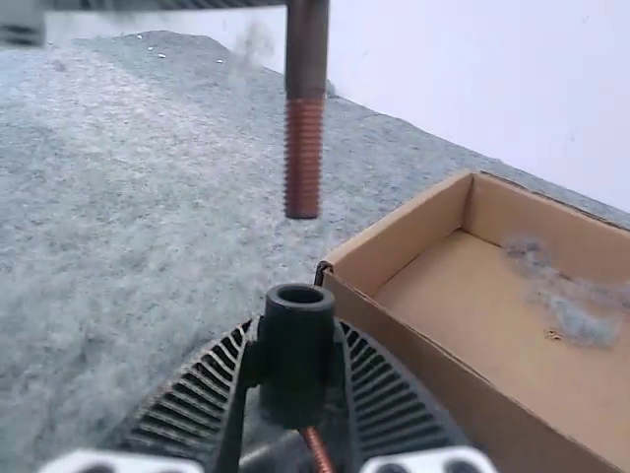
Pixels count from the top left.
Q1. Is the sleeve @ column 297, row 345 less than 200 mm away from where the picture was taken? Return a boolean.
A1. true

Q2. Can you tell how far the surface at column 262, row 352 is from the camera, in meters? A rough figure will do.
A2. It's 0.12 m away.

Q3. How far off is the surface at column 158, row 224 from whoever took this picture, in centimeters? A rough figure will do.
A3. Its depth is about 27 cm.

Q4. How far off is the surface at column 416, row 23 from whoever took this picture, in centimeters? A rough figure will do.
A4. Around 44 cm.

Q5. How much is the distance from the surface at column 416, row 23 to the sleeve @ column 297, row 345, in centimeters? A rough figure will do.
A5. That's roughly 41 cm.

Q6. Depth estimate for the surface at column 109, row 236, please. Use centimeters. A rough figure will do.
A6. The camera is 25 cm from the surface at column 109, row 236.

